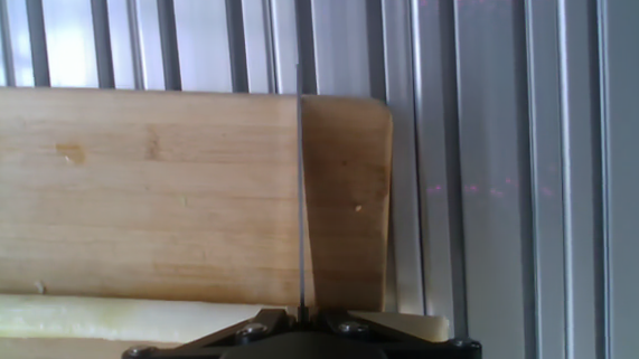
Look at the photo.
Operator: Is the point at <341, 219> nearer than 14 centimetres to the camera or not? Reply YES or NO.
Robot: NO
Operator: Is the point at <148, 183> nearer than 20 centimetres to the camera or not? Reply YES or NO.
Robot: NO
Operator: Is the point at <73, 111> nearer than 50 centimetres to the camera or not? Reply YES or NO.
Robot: YES
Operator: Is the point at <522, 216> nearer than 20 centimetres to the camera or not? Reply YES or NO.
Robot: NO
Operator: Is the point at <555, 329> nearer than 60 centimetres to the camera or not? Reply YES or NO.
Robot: YES
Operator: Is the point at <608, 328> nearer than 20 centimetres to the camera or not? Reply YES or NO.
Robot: NO
